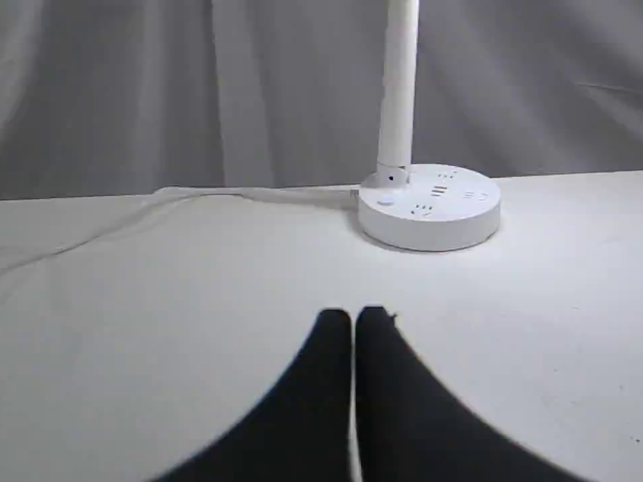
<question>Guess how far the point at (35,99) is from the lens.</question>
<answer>I'd estimate 55.5in.</answer>
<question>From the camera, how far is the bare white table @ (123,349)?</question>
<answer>Depth: 18.0in.</answer>
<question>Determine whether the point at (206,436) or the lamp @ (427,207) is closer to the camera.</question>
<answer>The point at (206,436) sits closer.</answer>
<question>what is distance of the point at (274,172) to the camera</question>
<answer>57.7in.</answer>
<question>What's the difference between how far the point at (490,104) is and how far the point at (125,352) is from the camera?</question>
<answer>Estimated 38.3in.</answer>
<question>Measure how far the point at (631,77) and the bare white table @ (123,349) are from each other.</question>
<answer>~54.1in</answer>
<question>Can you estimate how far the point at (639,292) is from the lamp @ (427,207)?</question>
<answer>Close to 7.6in.</answer>
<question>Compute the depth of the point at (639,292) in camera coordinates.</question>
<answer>The depth is 19.1in.</answer>
